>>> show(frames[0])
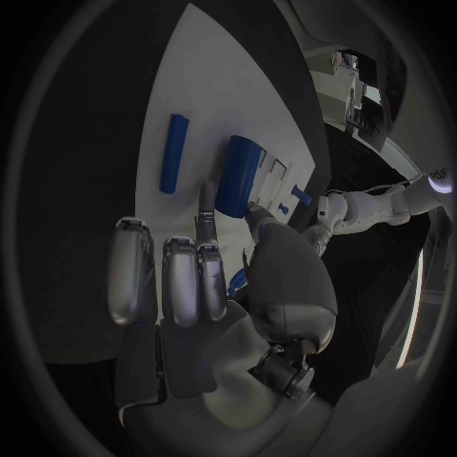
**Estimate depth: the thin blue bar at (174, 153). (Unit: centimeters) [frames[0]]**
8.8 cm

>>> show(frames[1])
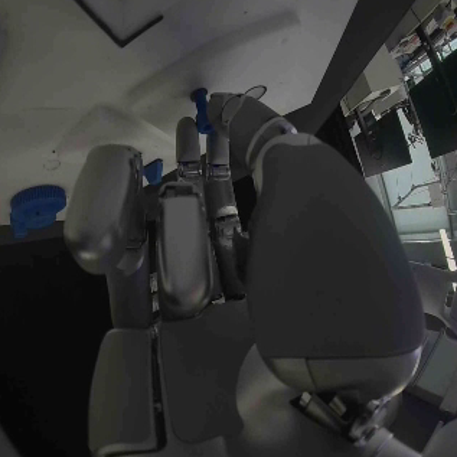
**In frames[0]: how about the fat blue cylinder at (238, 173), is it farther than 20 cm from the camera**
no

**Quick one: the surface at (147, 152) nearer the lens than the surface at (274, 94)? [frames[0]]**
yes

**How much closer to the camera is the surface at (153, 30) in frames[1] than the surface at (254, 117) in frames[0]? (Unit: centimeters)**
5.9 cm

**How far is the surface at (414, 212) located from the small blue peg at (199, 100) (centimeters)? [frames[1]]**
434.1 cm

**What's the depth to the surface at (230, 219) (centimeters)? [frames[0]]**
18.9 cm

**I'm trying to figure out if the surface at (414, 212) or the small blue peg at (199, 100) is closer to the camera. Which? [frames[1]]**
the small blue peg at (199, 100)

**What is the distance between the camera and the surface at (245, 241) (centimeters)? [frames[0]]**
25.1 cm

